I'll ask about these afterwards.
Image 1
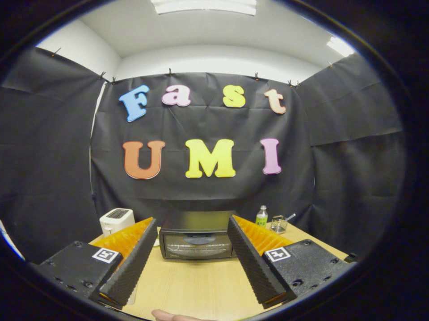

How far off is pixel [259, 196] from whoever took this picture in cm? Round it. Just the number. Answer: 100
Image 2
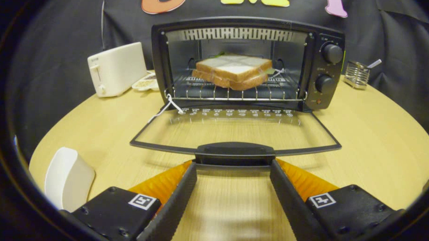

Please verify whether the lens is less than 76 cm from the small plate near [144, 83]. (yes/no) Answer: yes
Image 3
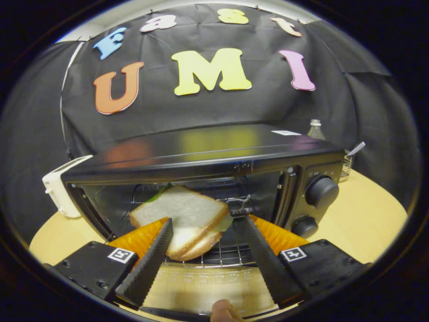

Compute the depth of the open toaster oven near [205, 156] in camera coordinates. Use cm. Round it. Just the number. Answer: 11
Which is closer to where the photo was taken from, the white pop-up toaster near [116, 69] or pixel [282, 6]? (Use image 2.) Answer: white pop-up toaster near [116, 69]
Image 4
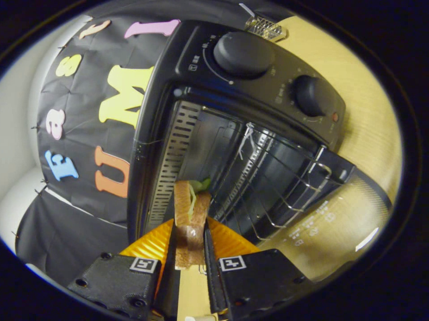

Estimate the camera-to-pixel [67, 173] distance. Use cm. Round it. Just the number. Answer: 60
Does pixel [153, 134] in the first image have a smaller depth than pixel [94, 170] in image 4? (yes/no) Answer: no
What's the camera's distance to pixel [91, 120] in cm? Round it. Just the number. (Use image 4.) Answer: 51
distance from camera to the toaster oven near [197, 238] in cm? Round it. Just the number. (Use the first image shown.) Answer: 43
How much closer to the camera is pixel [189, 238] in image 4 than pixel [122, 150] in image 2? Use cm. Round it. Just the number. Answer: 12
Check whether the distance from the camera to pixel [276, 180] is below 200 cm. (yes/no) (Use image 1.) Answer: yes
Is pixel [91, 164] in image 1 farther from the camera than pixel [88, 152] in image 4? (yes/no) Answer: yes
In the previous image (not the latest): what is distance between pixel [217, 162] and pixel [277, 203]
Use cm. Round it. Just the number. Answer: 9
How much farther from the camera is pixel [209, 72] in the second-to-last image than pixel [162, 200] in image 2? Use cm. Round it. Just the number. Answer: 43
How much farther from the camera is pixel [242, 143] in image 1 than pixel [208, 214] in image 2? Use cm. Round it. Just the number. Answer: 92
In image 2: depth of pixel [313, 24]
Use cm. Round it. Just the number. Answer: 47
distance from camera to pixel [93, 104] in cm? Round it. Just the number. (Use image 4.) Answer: 49
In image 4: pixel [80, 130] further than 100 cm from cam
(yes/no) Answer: no
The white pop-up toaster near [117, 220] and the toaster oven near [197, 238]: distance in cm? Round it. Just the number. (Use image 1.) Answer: 37
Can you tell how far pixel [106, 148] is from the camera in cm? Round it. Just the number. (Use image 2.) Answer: 23
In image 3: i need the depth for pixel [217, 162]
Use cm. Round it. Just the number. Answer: 10
